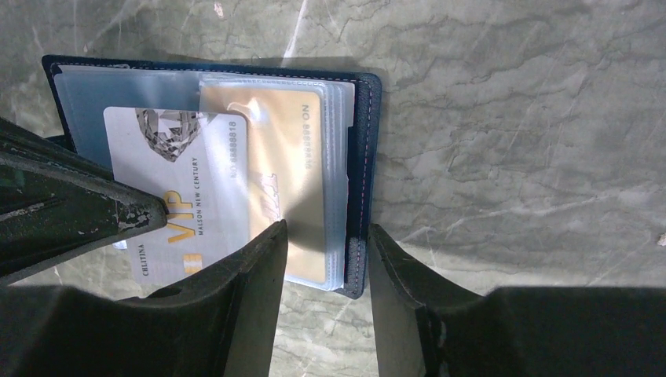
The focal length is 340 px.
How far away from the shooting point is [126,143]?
0.136 metres

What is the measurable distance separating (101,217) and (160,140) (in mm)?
39

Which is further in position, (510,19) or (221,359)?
(510,19)

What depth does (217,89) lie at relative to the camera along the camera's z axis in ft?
0.452

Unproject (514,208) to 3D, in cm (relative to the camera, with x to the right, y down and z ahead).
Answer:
(6.8, 0.8, 13.2)

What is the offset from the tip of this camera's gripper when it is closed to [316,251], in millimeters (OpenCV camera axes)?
(-5, 10, 2)

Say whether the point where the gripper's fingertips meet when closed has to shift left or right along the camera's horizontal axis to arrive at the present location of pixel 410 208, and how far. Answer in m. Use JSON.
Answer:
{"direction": "right", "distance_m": 0.036}

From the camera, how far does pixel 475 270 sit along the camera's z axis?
147 mm

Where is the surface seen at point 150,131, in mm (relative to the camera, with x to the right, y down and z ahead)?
(-76, -22, 136)

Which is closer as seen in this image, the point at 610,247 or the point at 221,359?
the point at 221,359

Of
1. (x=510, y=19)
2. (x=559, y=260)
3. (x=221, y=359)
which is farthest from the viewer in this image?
(x=559, y=260)

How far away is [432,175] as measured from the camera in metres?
0.137

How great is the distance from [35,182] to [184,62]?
74 mm

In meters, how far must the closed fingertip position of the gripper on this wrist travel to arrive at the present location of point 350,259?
0.020

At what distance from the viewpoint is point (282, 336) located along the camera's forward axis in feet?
0.664

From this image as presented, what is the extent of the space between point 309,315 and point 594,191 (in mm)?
145

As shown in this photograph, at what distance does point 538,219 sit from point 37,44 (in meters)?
0.249

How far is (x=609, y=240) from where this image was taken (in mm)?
126

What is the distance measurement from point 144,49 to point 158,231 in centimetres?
8.3

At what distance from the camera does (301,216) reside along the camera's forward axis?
0.481 ft

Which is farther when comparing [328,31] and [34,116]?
[34,116]

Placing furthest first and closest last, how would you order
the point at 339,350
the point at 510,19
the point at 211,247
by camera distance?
the point at 339,350 > the point at 211,247 > the point at 510,19

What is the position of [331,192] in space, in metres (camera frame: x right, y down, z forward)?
(-0.003, 0.002, 0.139)

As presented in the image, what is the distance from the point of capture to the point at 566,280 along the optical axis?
0.450 ft

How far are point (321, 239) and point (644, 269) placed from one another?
0.408ft

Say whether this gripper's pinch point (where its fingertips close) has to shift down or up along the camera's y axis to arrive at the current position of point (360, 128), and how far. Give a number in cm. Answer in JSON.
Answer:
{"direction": "up", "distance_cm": 4.1}

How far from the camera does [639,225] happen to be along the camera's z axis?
121 mm
